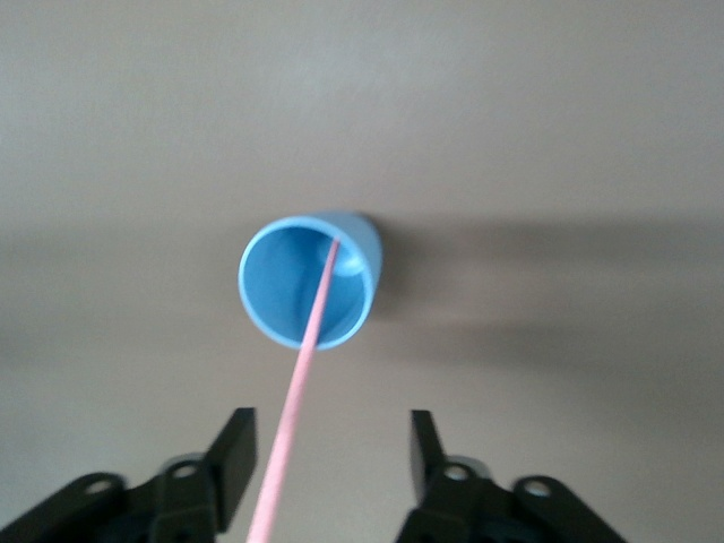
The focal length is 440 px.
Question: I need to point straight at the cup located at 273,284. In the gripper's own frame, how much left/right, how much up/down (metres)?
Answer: Move 0.048 m left and 0.038 m up.

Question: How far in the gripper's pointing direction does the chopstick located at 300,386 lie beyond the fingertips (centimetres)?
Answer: Roughly 5.7 cm.

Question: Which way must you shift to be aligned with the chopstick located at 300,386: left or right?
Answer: Easy: left.

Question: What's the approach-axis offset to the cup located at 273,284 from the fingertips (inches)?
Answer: 5.1 in.

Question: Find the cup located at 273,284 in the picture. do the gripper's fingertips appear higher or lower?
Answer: The gripper's fingertips are lower in the picture.

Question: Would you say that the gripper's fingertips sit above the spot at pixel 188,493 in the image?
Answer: Yes.

